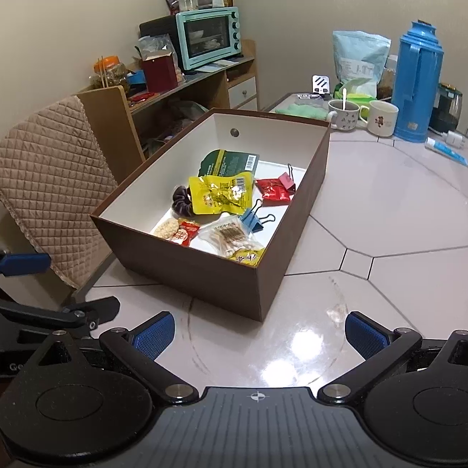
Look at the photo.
If the arm must grab whichever item is horizontally nearer the left edge of the image, which does it take, the packet at (215, 194) or the blue jug?
1. the packet 2. the blue jug
1
Hauling the packet at (215, 194) over to the blue jug, which side of the packet at (215, 194) is the trailing side, right or left?
1. right 2. left
2
